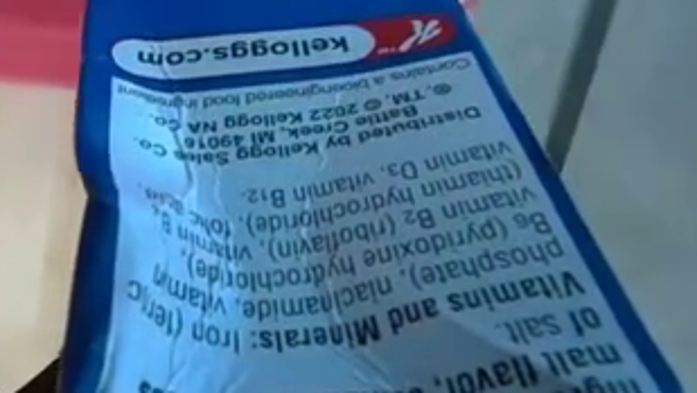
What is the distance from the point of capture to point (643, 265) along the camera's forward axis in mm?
1923

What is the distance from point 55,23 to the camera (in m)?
0.28

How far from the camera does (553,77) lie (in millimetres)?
1547

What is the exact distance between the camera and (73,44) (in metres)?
0.28
